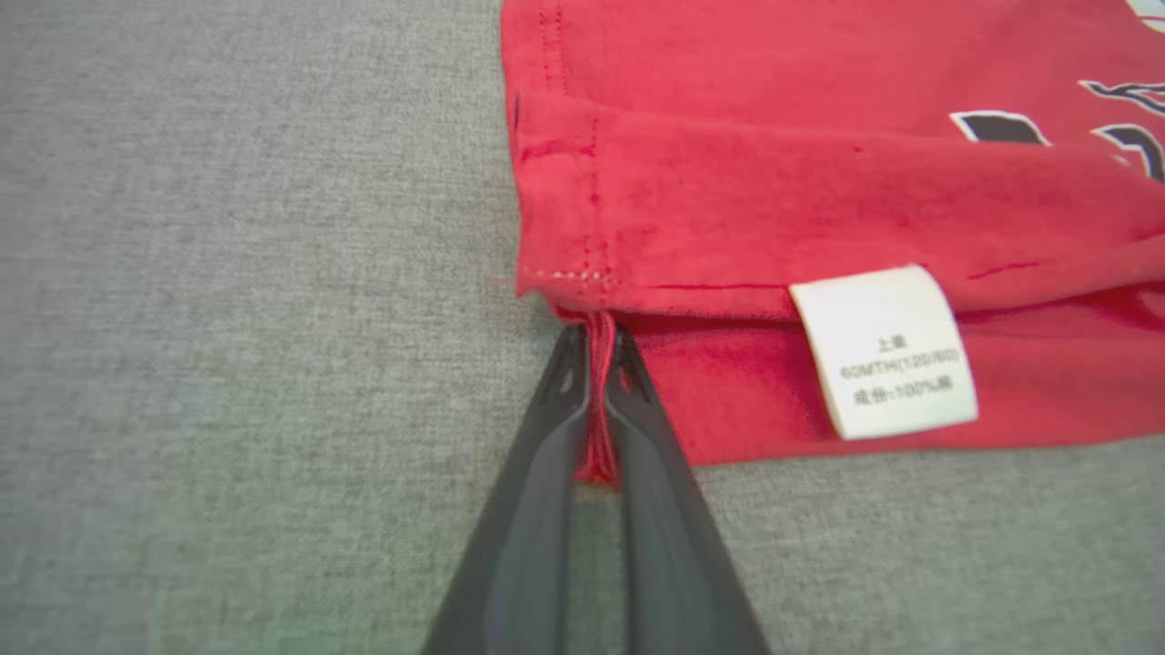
I need the width of the white care label. In centimeters, please.
=> 2.7 centimetres
